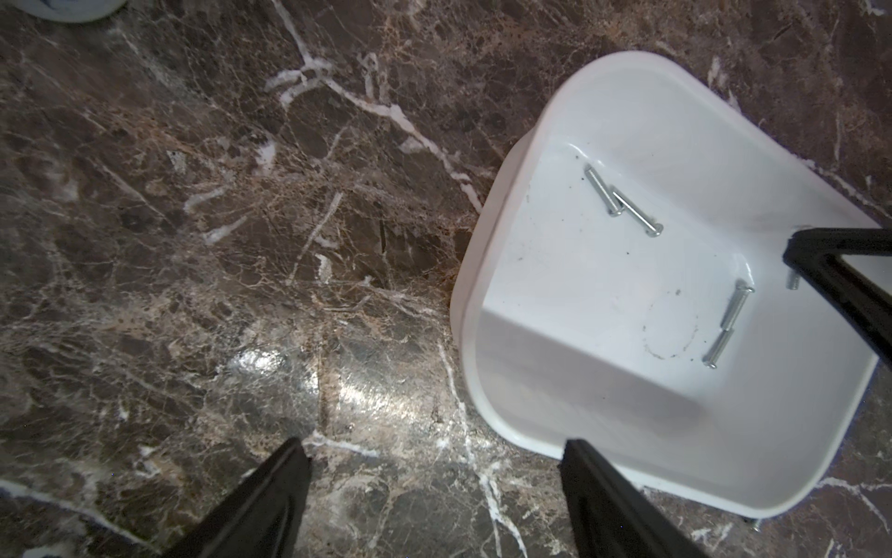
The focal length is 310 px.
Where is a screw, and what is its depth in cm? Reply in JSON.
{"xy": [744, 289], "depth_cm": 23.1}
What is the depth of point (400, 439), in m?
0.194
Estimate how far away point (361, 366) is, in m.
0.183
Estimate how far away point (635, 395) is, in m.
0.224
